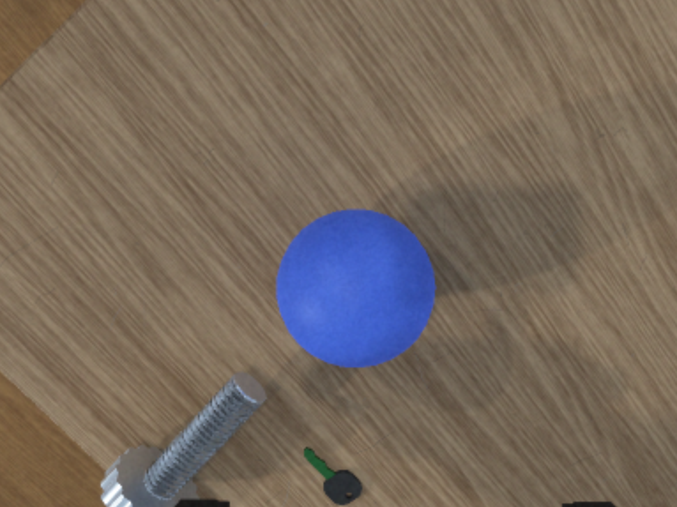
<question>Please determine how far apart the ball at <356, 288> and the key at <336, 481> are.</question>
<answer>Close to 5.7 inches.</answer>
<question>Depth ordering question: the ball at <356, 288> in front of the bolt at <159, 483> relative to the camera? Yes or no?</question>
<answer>Yes.</answer>
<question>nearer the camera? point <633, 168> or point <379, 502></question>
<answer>That's point <633, 168>.</answer>
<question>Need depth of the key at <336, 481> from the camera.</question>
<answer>Roughly 11.7 inches.</answer>
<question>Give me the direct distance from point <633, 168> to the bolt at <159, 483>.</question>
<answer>It comes to 10.4 inches.</answer>
